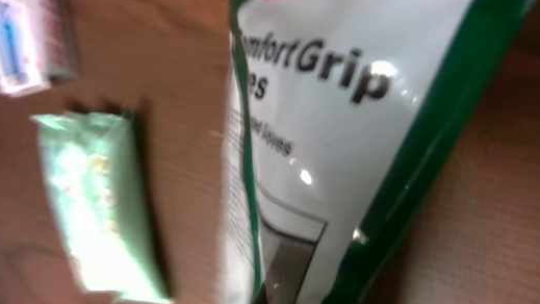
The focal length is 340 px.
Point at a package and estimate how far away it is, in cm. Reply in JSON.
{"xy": [93, 177], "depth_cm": 19.9}
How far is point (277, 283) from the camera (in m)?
0.081
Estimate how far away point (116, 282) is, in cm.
22.2
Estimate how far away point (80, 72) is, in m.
0.226
